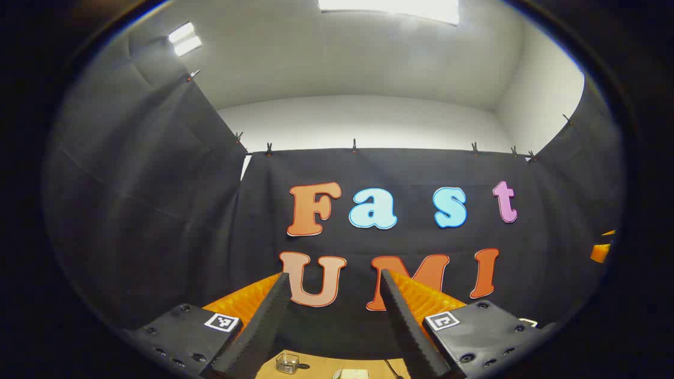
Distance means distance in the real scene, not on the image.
Prompt: Kindly provide the distance between pixel (354, 266) and pixel (269, 250).
Response: about 35.4 centimetres

Prompt: Where along the depth axis is pixel (240, 269), counting from the camera?
Response: about 68.6 centimetres

Prompt: Can you tell how far pixel (269, 250) is from the camera?
Response: about 72.1 centimetres

Prompt: which is deeper pixel (235, 274) or pixel (174, 254)
Response: pixel (235, 274)

Prompt: does pixel (354, 266) exceed 30 centimetres in distance from the camera
Return a boolean.
Response: true

Prompt: How distant is pixel (262, 267) from pixel (240, 269)?
Response: about 10.9 centimetres

Prompt: how far pixel (259, 227) from pixel (235, 274)
Response: about 28.1 centimetres

